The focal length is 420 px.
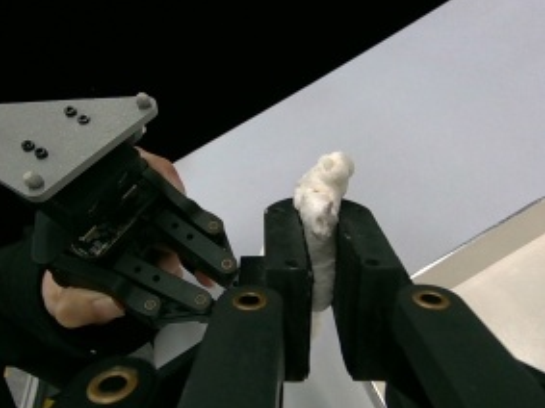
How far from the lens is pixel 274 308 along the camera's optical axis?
67mm

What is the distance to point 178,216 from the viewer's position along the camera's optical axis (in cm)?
22.0

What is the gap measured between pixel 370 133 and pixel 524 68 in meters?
0.13

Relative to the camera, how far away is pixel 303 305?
0.08 m

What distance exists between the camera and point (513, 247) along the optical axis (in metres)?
0.22

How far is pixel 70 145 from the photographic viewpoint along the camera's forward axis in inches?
6.78

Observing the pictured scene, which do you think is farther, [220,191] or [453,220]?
[220,191]

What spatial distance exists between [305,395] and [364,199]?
0.485ft

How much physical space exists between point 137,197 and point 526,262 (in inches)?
7.98

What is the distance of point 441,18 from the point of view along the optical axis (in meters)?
0.47

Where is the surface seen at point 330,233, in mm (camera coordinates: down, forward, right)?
(7, 97, 13)

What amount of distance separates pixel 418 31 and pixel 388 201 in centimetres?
27.7

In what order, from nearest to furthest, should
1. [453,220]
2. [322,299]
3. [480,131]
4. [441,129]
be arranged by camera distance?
[322,299] → [453,220] → [480,131] → [441,129]

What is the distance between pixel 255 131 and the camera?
0.48 m

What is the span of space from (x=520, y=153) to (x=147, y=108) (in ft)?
0.77

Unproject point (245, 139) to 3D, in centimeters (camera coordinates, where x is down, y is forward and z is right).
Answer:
(-7.3, 47.8, -3.0)

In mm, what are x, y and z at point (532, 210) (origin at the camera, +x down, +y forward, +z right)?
(4, 217, 136)

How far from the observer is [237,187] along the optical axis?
0.41 meters

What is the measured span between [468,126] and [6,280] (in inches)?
14.09

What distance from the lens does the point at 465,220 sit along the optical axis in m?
0.26

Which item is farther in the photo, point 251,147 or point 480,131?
point 251,147

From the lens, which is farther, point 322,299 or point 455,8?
point 455,8

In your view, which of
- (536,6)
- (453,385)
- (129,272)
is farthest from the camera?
(536,6)
